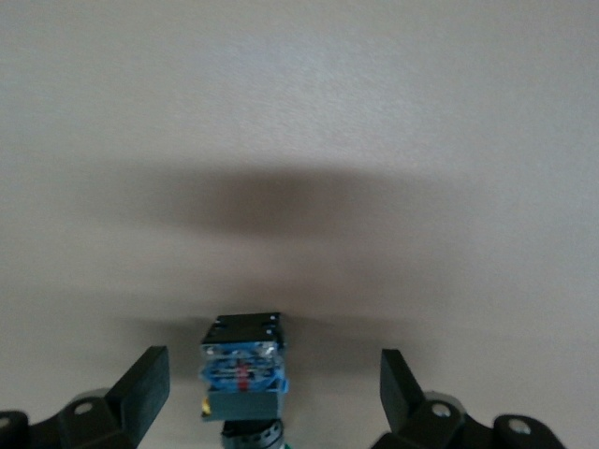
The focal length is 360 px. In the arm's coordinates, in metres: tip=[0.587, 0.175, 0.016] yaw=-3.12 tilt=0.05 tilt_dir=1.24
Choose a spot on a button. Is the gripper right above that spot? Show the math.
Button: pixel (241, 373)
Where the gripper would land: (278, 357)
Error right in the picture ≈ -0.015 m
Error up in the picture ≈ -0.005 m
Picture right, in the arm's axes = (cos(yaw), sin(yaw)) = (cos(-3.12), sin(-3.12)) = (-1.000, -0.022)
Picture up, in the arm's axes = (-sin(yaw), cos(yaw)) = (0.022, -1.000)
Move = error right * picture right + error up * picture up = -0.015 * (-1.000, -0.022) + (-0.005) * (0.022, -1.000) = (0.015, 0.005) m
Goal = tip + move = (0.587, 0.175) + (0.015, 0.005) = (0.602, 0.180) m
Length of the move = sqrt(0.015^2 + 0.005^2) = 0.016 m
Lined up (within 0.02 m)? 0.016 < 0.02, so yes
